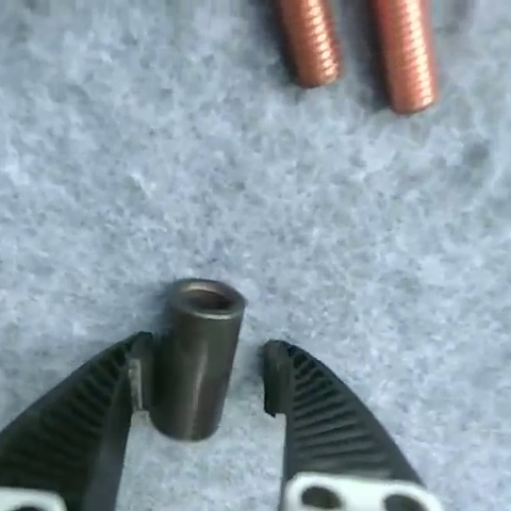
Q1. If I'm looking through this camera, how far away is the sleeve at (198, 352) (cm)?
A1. Depth: 10.1 cm.

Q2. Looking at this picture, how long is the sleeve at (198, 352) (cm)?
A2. That's around 3.7 cm.

